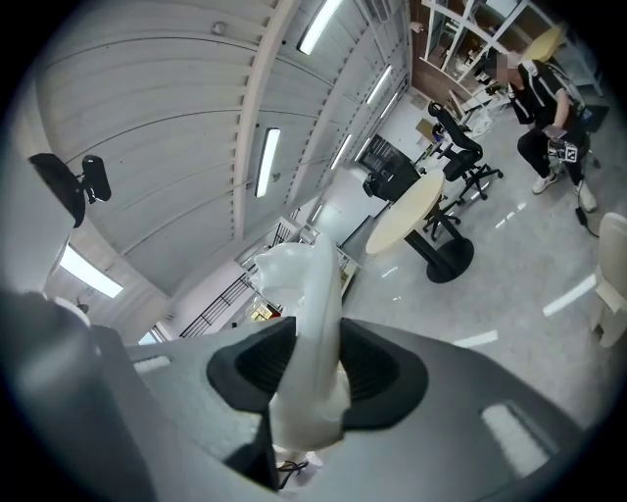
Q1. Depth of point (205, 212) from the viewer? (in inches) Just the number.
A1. 75.0

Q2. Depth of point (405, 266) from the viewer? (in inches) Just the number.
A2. 74.5

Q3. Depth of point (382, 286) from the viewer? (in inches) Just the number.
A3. 81.4

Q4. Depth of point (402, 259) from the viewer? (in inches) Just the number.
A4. 82.4

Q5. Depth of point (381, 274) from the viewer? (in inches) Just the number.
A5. 94.3

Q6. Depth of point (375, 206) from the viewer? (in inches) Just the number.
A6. 189.7

